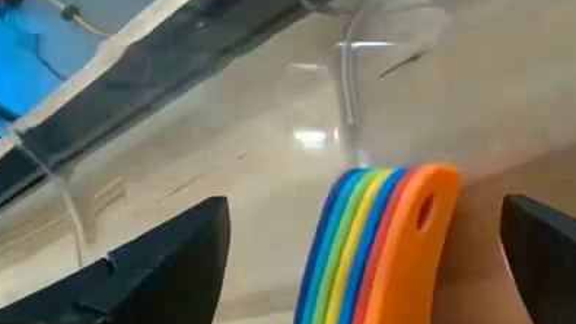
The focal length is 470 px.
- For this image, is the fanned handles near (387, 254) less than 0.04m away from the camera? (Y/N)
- N
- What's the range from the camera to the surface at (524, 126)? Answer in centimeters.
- 12cm
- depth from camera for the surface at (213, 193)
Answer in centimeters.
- 20cm
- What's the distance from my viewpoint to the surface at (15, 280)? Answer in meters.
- 0.34m
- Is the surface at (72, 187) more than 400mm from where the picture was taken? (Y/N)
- N
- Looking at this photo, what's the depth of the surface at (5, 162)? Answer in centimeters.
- 31cm
